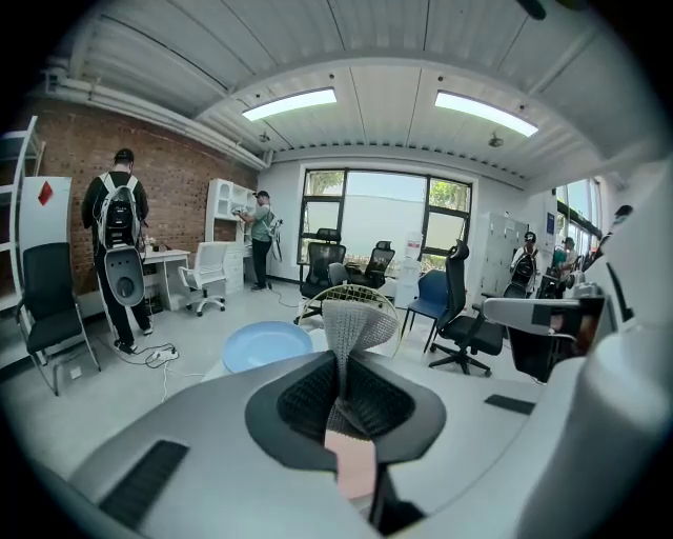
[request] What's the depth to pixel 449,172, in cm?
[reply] 224.4
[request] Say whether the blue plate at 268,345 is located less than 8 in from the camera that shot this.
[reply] no
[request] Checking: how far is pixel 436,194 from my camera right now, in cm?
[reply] 261.7
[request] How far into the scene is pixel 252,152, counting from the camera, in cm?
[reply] 280.4
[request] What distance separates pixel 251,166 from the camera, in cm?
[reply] 284.8
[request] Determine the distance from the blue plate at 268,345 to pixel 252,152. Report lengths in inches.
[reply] 161.1
